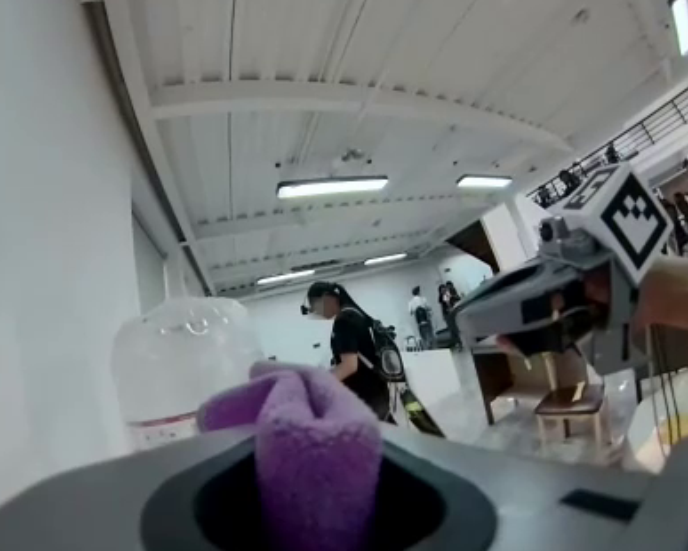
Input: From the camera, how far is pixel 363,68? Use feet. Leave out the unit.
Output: 5.5
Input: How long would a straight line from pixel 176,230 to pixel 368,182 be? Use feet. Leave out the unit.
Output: 7.0
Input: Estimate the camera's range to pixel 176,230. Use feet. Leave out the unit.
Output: 8.6
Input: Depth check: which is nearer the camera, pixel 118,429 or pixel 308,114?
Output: pixel 118,429
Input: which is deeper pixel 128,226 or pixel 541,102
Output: pixel 541,102
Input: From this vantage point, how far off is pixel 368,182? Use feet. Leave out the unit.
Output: 8.7
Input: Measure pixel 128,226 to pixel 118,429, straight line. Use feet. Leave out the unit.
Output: 3.5
